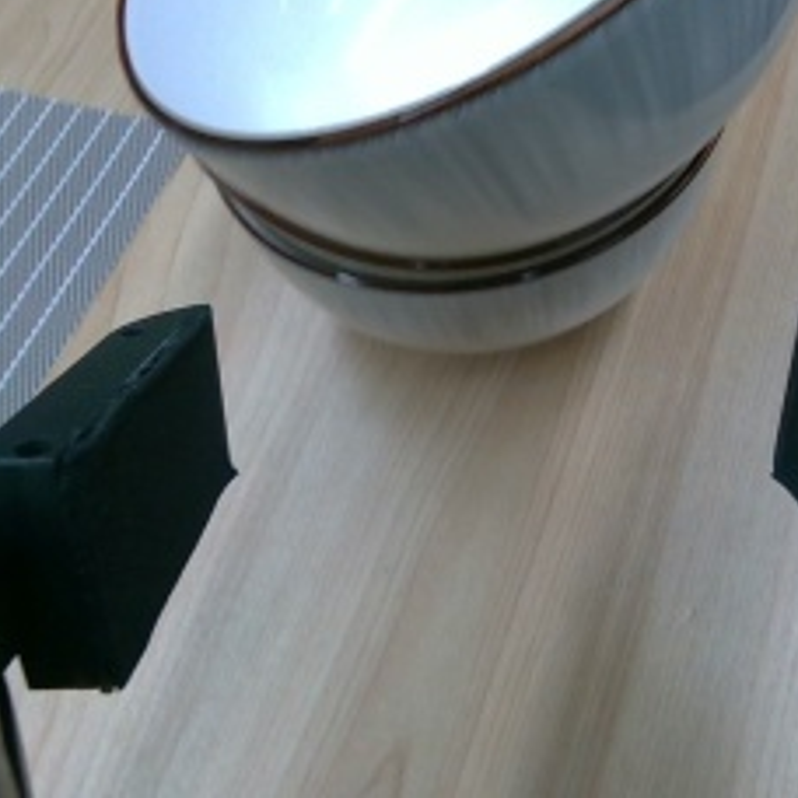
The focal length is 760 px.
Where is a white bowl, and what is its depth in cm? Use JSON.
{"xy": [603, 82], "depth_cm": 10.7}
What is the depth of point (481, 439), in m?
0.19
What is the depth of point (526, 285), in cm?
13.9
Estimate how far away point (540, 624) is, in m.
0.17
